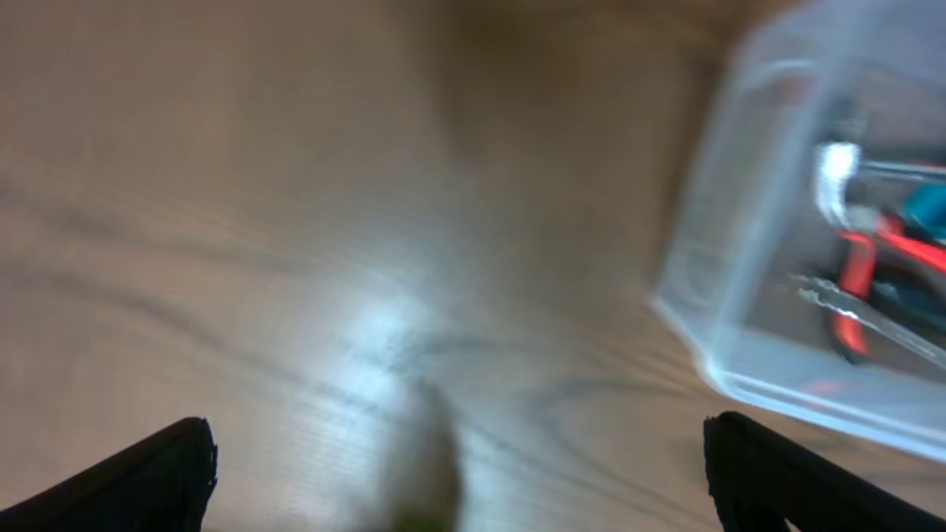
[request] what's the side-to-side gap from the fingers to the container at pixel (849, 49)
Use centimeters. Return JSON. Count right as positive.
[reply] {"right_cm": 20.7}
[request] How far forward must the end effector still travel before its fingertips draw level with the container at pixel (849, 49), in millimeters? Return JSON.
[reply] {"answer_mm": 219}
